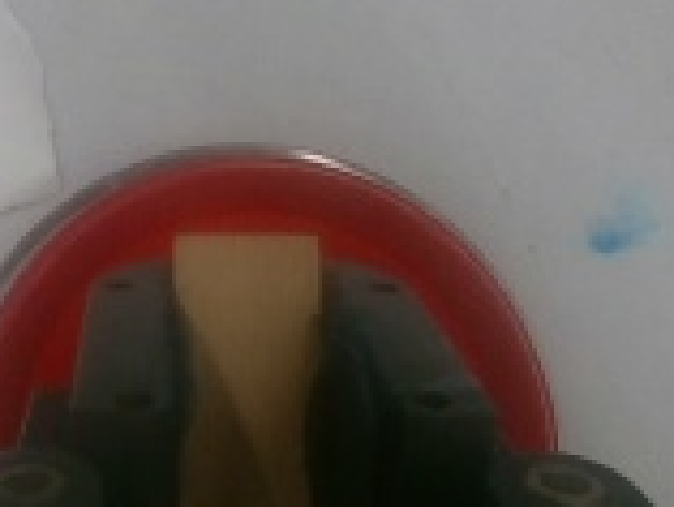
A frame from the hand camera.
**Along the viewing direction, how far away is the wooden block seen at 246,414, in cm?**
9.5 cm

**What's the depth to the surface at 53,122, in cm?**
13.3 cm

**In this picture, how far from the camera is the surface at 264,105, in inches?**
5.7 in

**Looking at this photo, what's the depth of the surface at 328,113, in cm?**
14.7 cm

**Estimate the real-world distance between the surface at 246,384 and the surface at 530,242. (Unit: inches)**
2.7 in

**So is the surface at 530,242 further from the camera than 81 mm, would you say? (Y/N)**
Y

